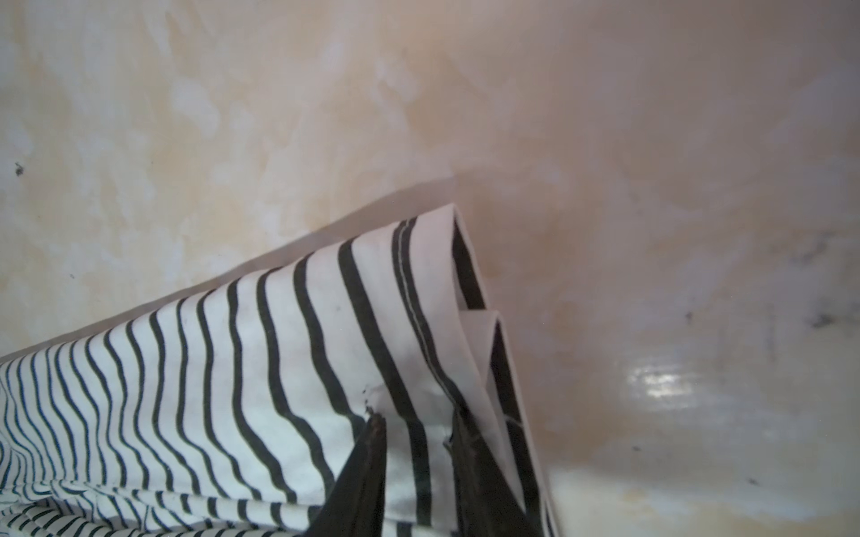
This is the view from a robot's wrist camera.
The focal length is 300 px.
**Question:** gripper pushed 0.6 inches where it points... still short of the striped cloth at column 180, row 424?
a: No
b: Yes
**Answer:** b

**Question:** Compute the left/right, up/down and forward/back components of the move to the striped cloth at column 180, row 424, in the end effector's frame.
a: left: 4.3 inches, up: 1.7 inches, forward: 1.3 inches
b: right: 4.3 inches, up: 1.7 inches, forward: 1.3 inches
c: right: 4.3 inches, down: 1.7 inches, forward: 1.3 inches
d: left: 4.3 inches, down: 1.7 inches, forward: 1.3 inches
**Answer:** d

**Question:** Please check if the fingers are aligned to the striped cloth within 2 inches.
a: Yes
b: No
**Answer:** b

